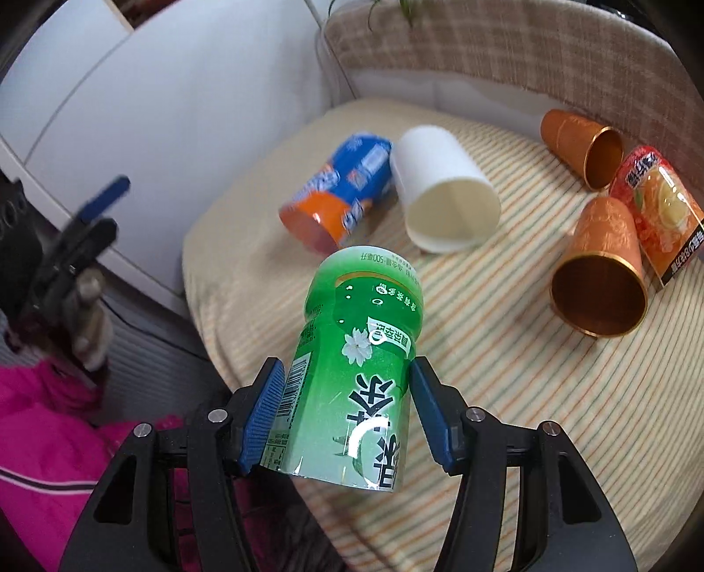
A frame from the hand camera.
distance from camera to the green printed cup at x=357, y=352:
106 mm
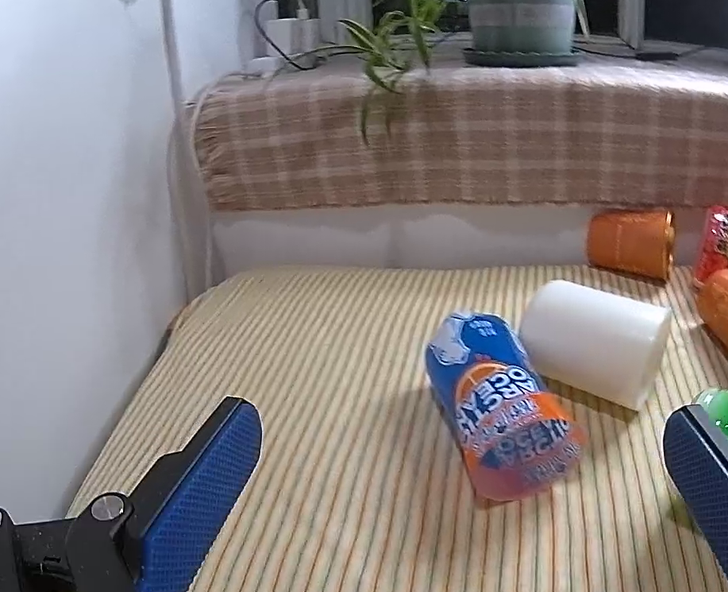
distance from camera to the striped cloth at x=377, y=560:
241 mm
